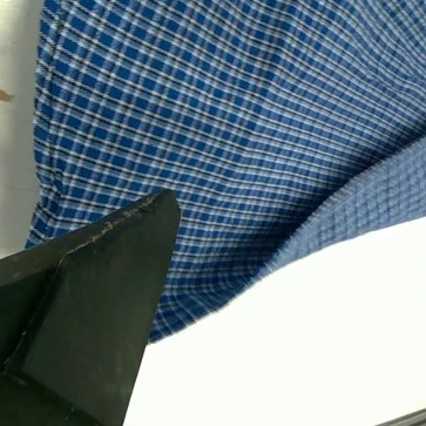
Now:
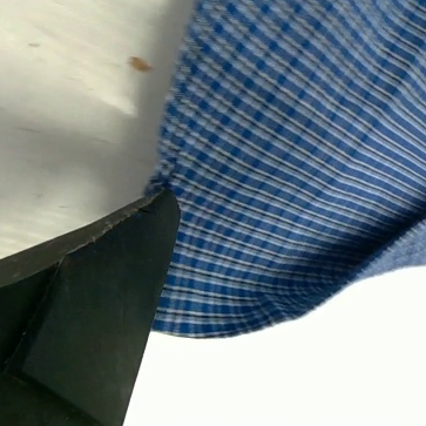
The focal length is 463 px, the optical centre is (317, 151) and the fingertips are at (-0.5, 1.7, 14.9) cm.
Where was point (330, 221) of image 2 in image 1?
[241, 212]
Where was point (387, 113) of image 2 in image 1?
[270, 98]
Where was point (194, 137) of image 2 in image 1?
[72, 156]
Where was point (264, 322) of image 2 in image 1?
[188, 321]
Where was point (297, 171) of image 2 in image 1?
[190, 170]
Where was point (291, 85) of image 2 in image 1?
[162, 87]
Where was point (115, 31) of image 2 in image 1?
out of view
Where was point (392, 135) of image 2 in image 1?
[282, 118]
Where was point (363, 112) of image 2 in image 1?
[244, 101]
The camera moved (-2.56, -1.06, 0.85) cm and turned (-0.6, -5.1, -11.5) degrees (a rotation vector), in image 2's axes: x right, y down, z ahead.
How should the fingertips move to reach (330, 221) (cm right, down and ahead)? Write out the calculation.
Match in image 1: (241, 212)
Lens distortion: small
Without the rotation = (241, 212) rotated by (0.6, 5.1, 11.5) degrees = (273, 194)
Shift in x = 273 - 330 = -57 px
Pixels from centre = 273 - 317 = -44 px
Depth = (focal length × move right - pixels from centre × move ahead) / shift = (463 × (-2.56) - (-44) × 0.85) / (-57) = (-1185.28 - (-37.4)) / (-57) = -1147.88 / (-57) = 20.1 cm
Right of the camera = (x - centre x) × depth / focal length = (330 - 317) × 20.1 / 463 = 0.6 cm
Down from the camera = (y - centre y) × depth / focal length = (221 - 151) × 20.1 / 463 = 3.0 cm
From the fingertips = (right, down, depth) - fingertips = (0.6, 3.0, 20.1) - (-0.5, 1.7, 14.9) = (1.1, 1.3, 5.2) cm
Between the fingers? no
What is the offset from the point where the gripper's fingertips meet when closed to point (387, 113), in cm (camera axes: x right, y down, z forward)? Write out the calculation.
Match in image 1: (270, 98)
Lens distortion: small
Without the rotation = (270, 98) rotated by (0.6, 5.1, 11.5) degrees = (323, 89)
Shift in x = 323 - 387 = -64 px
Pixels from centre = 323 - 317 = 6 px
Depth = (focal length × move right - pixels from centre × move ahead) / shift = (463 × (-2.56) - 6 × 0.85) / (-64) = (-1185.28 - 5.1) / (-64) = -1190.38 / (-64) = 18.6 cm
Right of the camera = (x - centre x) × depth / focal length = (387 - 317) × 18.6 / 463 = 2.8 cm
Down from the camera = (y - centre y) × depth / focal length = (113 - 151) × 18.6 / 463 = -1.5 cm
From the fingertips = (right, down, depth) - fingertips = (2.8, -1.5, 18.6) - (-0.5, 1.7, 14.9) = (3.3, -3.2, 3.7) cm
Between the fingers? no
